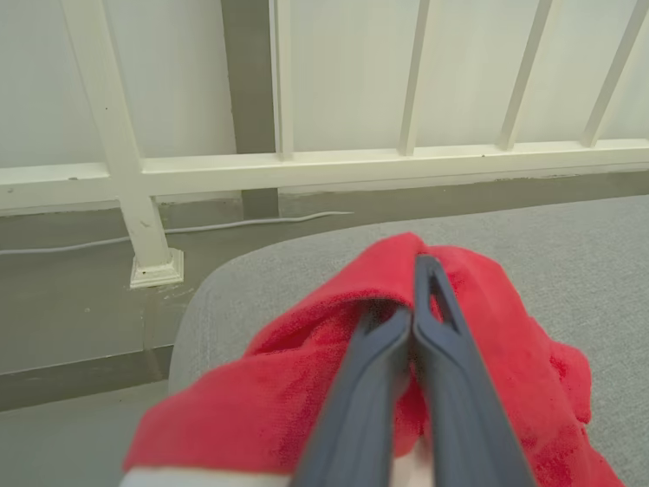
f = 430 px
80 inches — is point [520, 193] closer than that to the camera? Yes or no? Yes
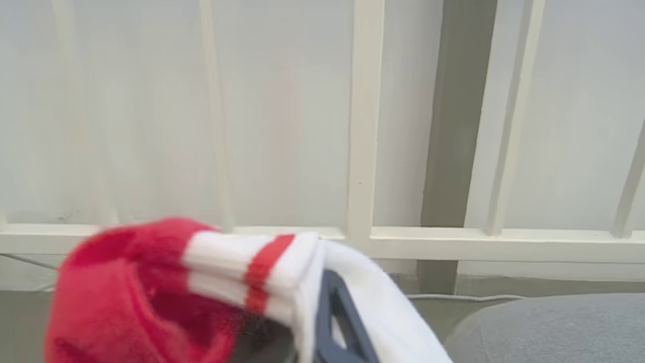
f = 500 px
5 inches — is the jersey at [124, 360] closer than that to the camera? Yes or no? Yes
